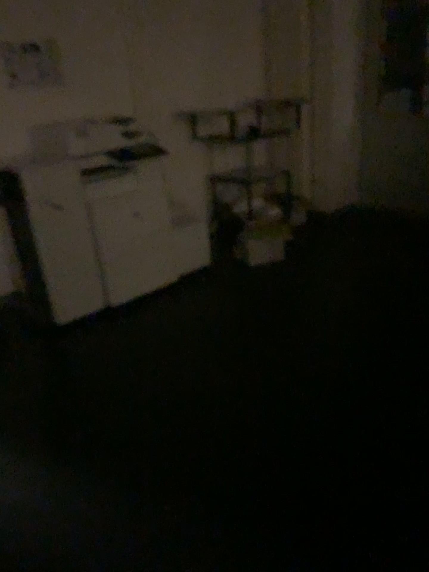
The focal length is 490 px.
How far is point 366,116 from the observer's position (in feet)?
15.2

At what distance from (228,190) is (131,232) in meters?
1.79

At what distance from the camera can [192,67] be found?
415cm

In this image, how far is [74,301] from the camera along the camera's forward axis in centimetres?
312

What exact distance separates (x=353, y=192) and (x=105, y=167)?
2.86 meters

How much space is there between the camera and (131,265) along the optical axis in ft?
10.8

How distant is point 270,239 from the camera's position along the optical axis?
3.77m

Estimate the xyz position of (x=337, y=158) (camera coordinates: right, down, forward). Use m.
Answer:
(1.17, -1.15, 4.60)

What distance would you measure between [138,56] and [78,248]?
1731 millimetres

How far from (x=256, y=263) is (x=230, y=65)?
1.95 meters

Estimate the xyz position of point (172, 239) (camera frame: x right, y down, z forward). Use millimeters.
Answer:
(-298, -292, 3496)

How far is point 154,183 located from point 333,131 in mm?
2036

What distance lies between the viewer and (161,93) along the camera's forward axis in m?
3.98

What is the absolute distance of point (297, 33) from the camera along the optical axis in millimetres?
4234

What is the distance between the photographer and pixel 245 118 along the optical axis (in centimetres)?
455

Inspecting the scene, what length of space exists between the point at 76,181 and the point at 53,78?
97cm

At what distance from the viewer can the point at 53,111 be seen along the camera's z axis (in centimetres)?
342

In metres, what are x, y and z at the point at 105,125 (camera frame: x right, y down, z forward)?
(-0.76, -1.08, 3.40)
